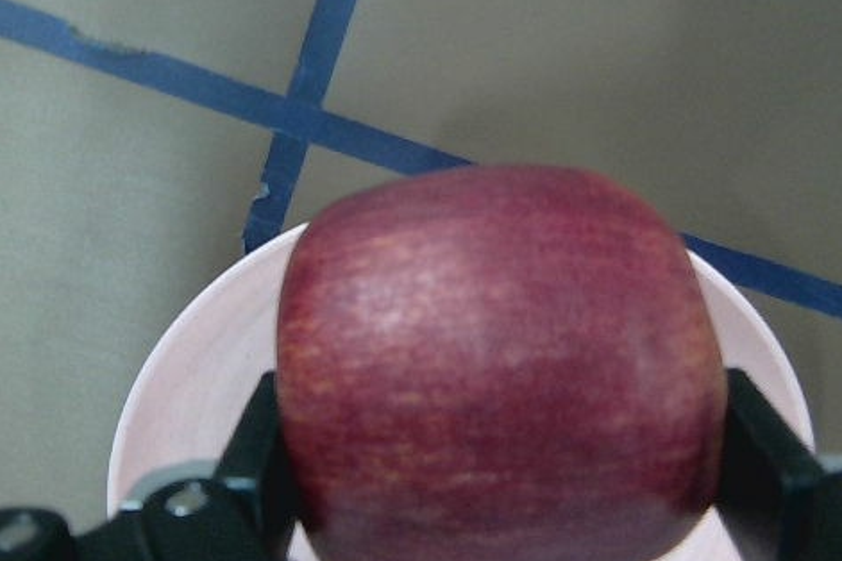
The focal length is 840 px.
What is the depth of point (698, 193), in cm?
23.8
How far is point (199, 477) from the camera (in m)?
0.113
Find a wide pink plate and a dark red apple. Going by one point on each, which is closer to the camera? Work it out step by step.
Wide pink plate: pixel (195, 386), depth ~ 22.7 cm
Dark red apple: pixel (501, 377), depth ~ 12.2 cm
Compare the depths: 12.2 < 22.7
Answer: dark red apple
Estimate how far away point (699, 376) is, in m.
0.130
